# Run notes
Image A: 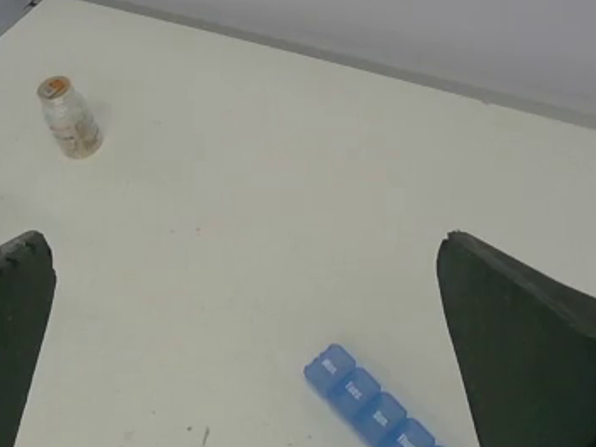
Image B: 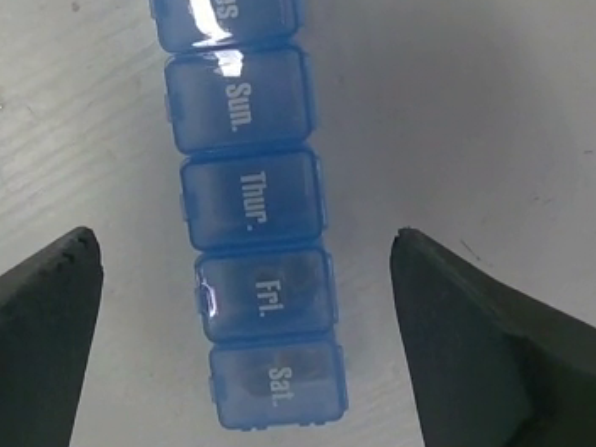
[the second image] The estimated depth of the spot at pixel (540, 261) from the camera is 21.4 cm.
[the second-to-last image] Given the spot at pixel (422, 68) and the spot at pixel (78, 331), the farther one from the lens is the spot at pixel (422, 68).
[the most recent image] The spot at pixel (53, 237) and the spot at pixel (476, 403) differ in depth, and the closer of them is the spot at pixel (476, 403).
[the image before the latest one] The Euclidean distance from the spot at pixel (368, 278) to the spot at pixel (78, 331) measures 28.0 cm.
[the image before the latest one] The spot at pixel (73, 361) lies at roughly 61.1 cm from the camera.
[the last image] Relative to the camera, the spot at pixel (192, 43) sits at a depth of 17.3 cm.
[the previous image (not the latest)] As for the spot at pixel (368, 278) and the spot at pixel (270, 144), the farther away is the spot at pixel (270, 144).
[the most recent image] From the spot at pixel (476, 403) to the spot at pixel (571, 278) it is 12.2 cm.
